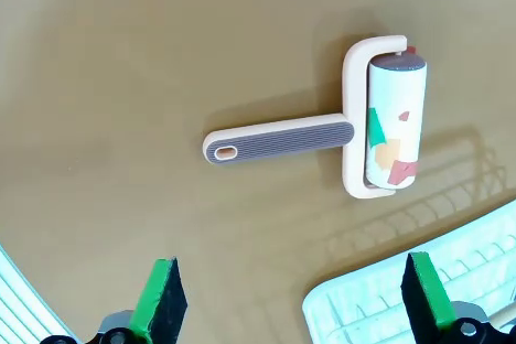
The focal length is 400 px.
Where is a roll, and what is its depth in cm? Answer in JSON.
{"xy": [396, 76], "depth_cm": 26.7}
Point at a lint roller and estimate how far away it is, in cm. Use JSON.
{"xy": [377, 127], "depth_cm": 29.6}
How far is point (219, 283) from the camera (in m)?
0.37
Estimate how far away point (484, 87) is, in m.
0.34
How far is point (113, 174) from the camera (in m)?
0.29
